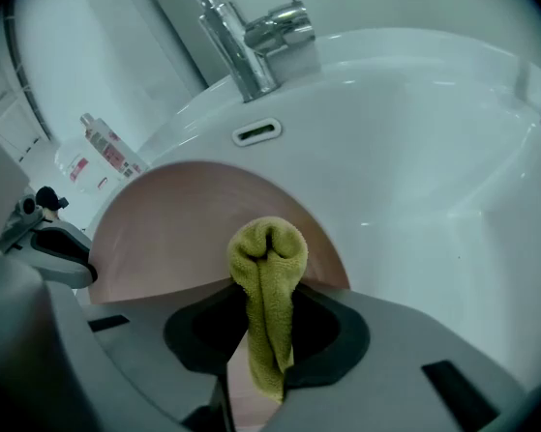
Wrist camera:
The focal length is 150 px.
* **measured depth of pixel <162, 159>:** 201 mm.
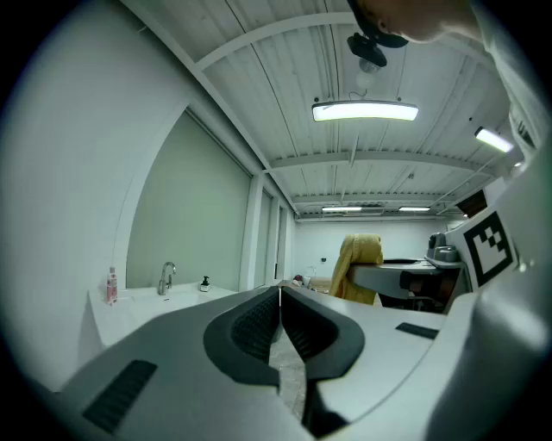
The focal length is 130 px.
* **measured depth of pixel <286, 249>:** 3876 mm.
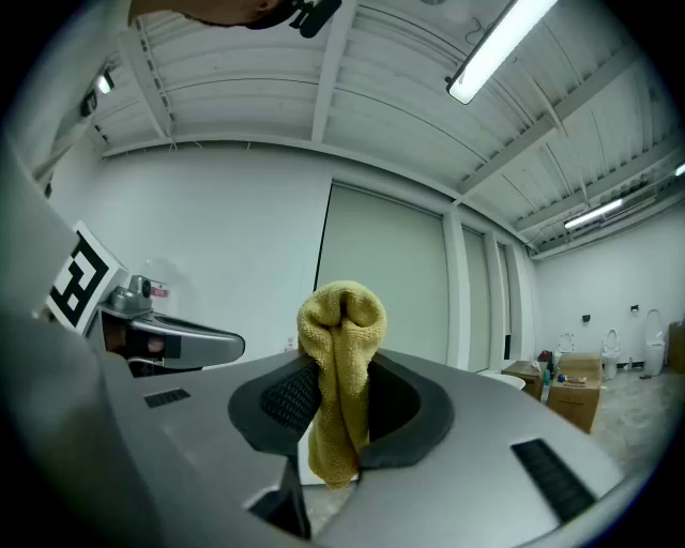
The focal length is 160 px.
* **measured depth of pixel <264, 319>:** 1093 mm.
